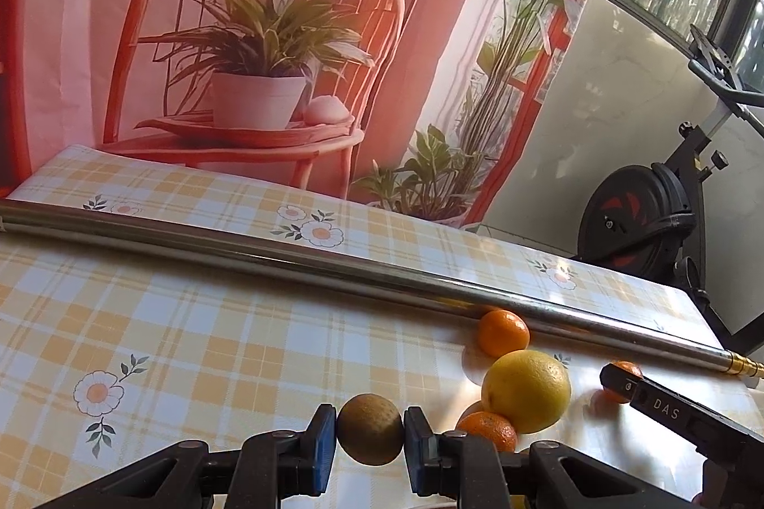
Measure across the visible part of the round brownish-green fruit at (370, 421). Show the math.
Physical span ~ 2.5 cm
Opposite edges: (370, 393), (370, 465)
Span in the image = 465 - 393 = 72 px
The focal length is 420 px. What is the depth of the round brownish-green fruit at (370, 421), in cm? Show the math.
Depth = focal length * physical span / span in the image = 420 * 2.5 / 72 = 14.6 cm
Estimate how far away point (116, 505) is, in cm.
6.2
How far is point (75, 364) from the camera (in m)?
0.211
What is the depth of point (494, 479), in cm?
8.0
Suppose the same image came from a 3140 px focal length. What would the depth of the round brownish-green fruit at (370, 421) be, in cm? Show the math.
Depth = focal length * physical span / span in the image = 3140 * 2.5 / 72 = 109.0 cm
